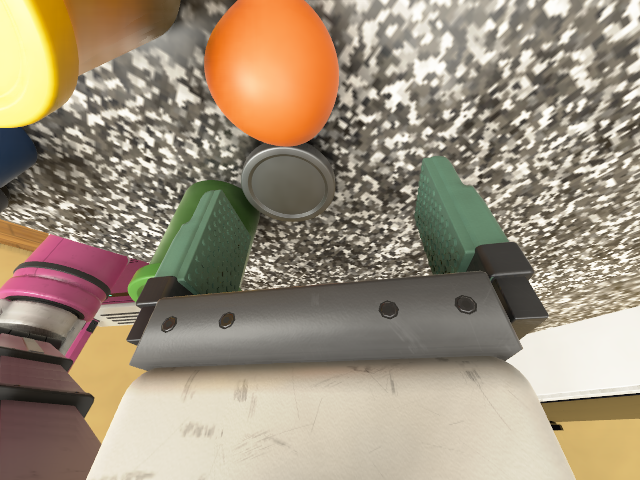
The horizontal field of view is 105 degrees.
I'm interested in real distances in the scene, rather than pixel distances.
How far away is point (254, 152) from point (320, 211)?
0.06 meters

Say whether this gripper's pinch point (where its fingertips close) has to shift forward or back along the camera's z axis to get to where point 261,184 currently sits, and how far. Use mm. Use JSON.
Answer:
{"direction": "forward", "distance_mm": 39}

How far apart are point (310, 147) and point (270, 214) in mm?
61

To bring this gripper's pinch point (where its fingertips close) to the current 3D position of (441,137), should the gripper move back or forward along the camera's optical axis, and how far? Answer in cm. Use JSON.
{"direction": "forward", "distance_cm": 2.6}

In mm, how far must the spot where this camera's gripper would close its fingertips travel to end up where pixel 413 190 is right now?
93

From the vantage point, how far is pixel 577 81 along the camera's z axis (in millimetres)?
131

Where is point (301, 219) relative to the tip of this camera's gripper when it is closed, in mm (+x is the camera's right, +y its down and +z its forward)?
(-16, 3, 62)

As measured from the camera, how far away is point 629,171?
0.17 metres

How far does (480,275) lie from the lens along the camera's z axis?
0.205 feet

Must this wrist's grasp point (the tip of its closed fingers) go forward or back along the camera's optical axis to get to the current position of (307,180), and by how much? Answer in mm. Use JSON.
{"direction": "forward", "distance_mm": 36}

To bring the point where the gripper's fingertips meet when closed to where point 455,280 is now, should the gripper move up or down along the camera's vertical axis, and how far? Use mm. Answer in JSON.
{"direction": "down", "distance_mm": 29}

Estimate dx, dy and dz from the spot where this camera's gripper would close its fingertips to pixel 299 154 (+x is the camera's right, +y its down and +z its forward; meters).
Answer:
(-0.014, -0.032, 0.019)

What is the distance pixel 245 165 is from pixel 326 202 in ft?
0.20

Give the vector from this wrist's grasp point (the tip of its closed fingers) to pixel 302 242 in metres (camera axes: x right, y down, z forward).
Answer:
(-0.018, 0.021, 0.109)

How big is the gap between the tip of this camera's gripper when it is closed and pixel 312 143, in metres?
0.05

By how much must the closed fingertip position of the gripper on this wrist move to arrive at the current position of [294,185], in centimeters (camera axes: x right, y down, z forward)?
(-1.9, -1.8, 3.9)

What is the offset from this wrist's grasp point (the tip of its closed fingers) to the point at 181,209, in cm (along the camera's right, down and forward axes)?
(-9.5, -0.2, 3.8)

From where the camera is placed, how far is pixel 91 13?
0.219ft

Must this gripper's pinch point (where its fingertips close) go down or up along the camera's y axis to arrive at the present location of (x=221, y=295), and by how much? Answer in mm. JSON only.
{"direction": "down", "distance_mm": 35}

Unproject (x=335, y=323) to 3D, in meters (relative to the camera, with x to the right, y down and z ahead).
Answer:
(0.004, 0.021, 0.062)
